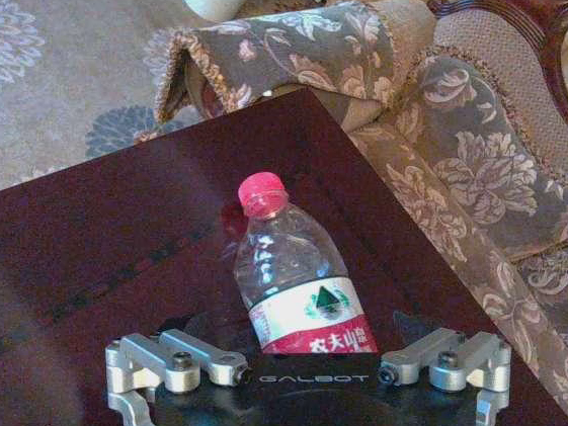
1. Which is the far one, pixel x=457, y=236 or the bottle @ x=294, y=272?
Pixel x=457, y=236
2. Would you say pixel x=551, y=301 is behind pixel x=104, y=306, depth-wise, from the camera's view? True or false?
True
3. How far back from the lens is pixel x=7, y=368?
18.5 centimeters
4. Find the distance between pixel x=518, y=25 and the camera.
121.1 centimeters
